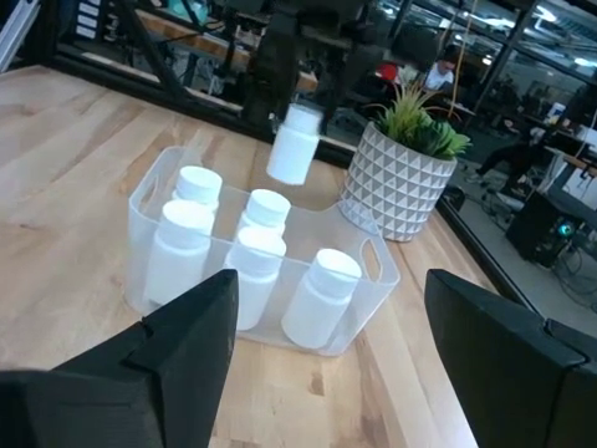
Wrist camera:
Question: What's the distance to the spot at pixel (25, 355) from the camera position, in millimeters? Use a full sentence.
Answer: The spot at pixel (25, 355) has a depth from the camera of 234 mm.

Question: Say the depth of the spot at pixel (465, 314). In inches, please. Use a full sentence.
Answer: The camera sees the spot at pixel (465, 314) at a depth of 3.6 in.

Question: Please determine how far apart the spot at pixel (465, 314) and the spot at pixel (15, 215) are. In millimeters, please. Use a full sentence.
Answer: The distance from the spot at pixel (465, 314) to the spot at pixel (15, 215) is 363 mm.

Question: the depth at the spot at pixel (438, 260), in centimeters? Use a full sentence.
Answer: The spot at pixel (438, 260) is at a depth of 55.4 cm.

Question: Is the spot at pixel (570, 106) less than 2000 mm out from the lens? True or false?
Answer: false

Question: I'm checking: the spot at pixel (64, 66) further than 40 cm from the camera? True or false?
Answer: true

